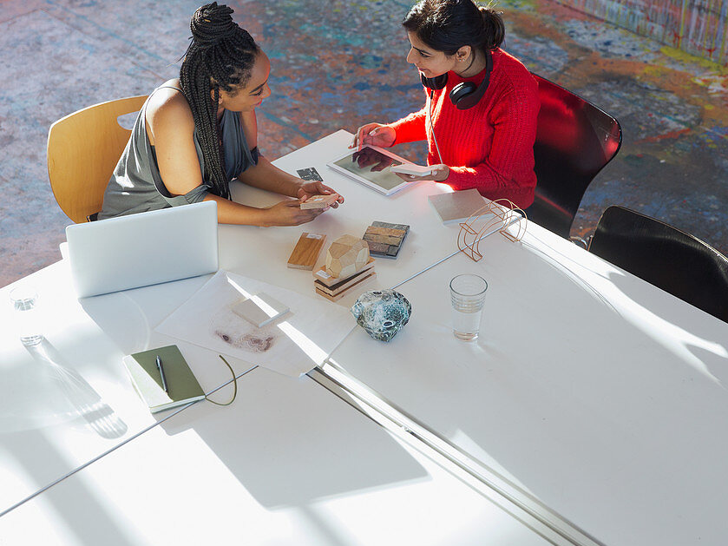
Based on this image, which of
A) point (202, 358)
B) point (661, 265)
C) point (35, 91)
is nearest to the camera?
point (202, 358)

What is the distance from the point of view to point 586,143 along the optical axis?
259 cm

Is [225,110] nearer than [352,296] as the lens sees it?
No

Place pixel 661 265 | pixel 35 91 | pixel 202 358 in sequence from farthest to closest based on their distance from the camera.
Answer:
pixel 35 91 → pixel 661 265 → pixel 202 358

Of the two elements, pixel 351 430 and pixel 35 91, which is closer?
pixel 351 430

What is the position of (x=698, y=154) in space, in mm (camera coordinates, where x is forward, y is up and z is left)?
(4163, 610, -1730)

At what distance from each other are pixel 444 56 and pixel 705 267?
3.30 ft

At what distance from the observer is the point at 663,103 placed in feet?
15.1

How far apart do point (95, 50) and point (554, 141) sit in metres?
3.61

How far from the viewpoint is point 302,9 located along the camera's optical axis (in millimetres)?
5739

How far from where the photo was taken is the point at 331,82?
15.9 feet

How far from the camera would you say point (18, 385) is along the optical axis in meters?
1.85

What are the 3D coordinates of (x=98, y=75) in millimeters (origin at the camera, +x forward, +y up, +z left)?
(4918, 1223, 1641)

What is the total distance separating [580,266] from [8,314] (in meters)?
1.53

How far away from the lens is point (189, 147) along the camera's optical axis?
7.81 feet

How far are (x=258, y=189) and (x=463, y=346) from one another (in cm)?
98

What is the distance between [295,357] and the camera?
6.34ft

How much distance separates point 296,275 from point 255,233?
0.80 ft

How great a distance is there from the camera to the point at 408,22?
2.56m

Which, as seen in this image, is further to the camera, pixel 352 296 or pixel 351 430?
pixel 352 296

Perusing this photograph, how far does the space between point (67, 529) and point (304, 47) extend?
165 inches

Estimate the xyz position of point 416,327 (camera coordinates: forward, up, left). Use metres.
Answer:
(2.02, -0.14, -0.13)

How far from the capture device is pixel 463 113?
2.70 meters
